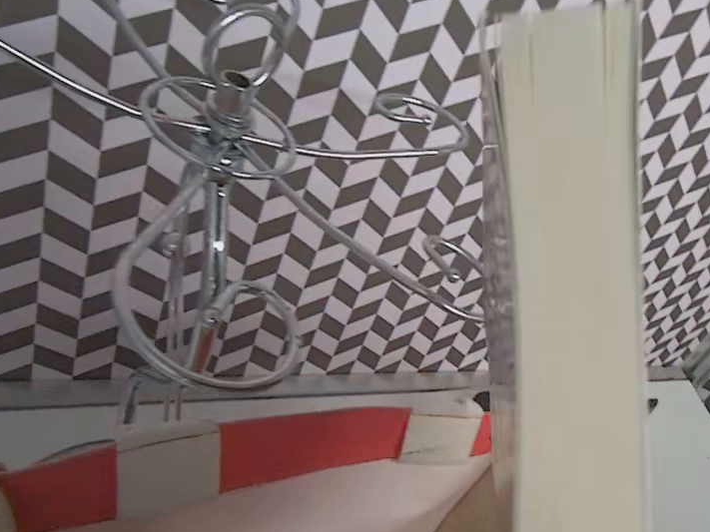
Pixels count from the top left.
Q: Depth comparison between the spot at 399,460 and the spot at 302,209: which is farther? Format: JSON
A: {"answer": "spot at 302,209"}
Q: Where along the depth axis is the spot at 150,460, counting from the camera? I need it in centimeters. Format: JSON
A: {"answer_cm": 28.9}
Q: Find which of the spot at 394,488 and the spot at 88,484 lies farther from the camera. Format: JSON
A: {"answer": "spot at 394,488"}
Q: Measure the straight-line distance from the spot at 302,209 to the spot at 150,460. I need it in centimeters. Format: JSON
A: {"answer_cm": 28.4}
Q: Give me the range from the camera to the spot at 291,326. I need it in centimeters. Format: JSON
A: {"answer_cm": 61.7}
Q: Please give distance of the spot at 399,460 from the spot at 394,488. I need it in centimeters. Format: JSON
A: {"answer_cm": 2.9}
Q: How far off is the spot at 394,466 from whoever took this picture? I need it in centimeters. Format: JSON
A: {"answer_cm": 36.6}
